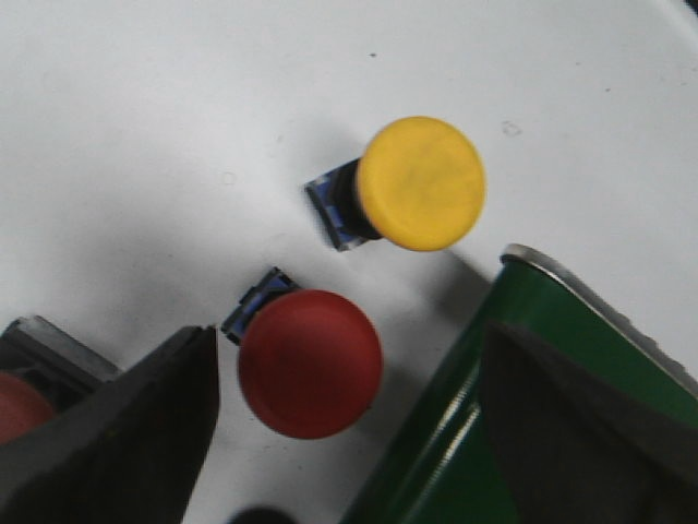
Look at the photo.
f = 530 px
**Is a rightward move in the image the correct choice for getting from the red button located at [311, 359] to the yellow button located at [420, 175]?
a) no
b) yes**
b

**Leave the leftmost of the two items and take the other. Which one gets taken, the yellow button located at [420, 175] or the red button located at [311, 359]?
a) the yellow button
b) the red button**
a

